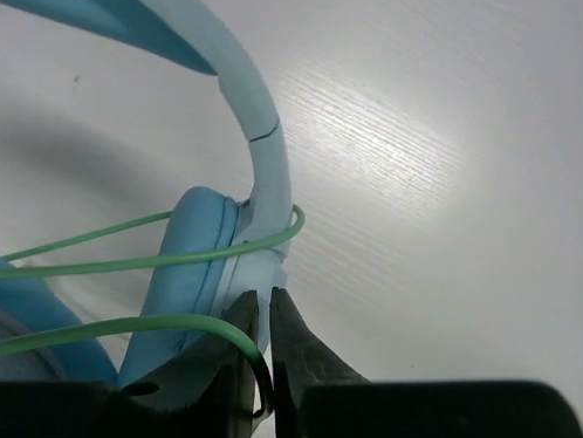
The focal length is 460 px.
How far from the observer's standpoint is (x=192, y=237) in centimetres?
15.4

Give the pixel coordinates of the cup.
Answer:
(191,273)

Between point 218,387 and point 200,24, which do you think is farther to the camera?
point 200,24

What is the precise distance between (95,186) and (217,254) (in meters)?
0.204

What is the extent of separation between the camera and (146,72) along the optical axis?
1.059 feet

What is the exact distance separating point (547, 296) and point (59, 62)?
0.406 meters

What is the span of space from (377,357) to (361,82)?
0.678ft

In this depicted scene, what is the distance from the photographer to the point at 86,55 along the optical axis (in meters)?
0.317

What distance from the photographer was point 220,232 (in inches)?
6.18

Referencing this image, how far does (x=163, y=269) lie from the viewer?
0.152 metres

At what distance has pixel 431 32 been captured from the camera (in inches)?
13.96

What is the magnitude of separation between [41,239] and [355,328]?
233 mm

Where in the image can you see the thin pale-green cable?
[128,326]

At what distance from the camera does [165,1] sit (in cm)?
12.7

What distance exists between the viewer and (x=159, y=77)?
0.324m

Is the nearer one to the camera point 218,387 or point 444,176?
point 218,387

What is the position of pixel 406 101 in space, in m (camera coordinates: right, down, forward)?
(0.086, -0.088, 0.352)

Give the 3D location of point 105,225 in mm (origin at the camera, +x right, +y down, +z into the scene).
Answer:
(-130, 5, 320)

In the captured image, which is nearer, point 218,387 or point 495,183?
point 218,387
